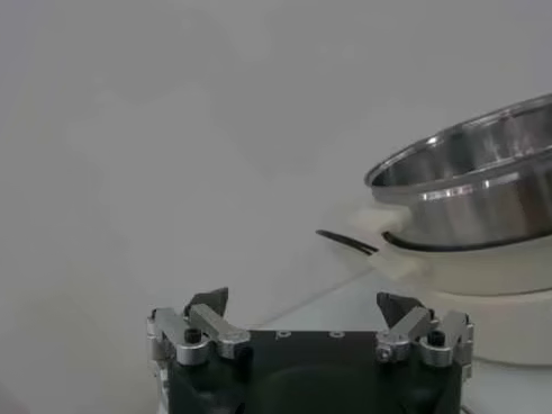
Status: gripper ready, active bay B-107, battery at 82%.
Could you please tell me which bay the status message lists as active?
The active bay is B-107.
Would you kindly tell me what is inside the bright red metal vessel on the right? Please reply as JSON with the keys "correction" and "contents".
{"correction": "The metal vessel on the right is silver, not bright red.", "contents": "nothing visible"}
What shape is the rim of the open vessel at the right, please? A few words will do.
Round, with a curved edge
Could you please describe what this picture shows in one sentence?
A two-fingered gripper with a black body reaches toward a shiny metal pan-like vessel stacked on cream-coloured cookware, against a plain pale background.
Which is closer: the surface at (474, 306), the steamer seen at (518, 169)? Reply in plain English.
The steamer seen at (518, 169) is closer to the camera.
